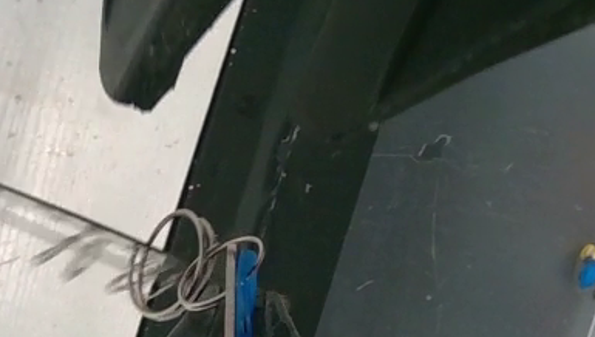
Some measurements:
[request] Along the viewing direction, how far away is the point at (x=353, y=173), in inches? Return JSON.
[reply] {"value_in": 19.0}
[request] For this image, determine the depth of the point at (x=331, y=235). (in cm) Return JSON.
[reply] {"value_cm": 47.7}
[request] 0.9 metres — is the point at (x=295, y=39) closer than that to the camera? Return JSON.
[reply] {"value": true}
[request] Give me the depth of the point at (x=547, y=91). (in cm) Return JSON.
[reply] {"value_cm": 60.9}
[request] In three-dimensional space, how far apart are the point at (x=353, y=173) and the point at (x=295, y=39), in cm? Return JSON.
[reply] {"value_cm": 10.5}
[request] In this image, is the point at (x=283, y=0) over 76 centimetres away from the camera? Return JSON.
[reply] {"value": false}
